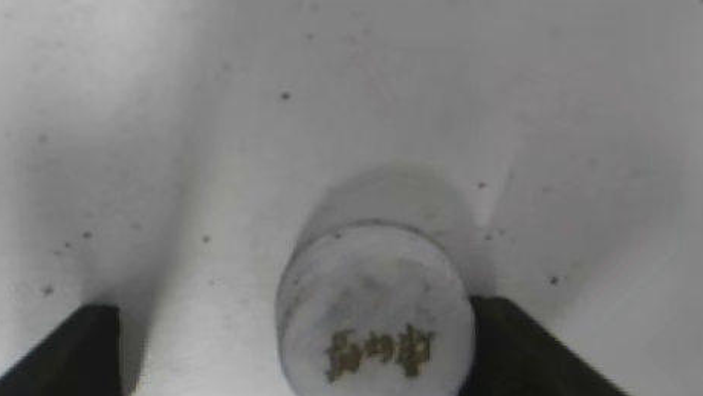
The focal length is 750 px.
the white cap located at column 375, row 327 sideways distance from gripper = right: 0.4 inches
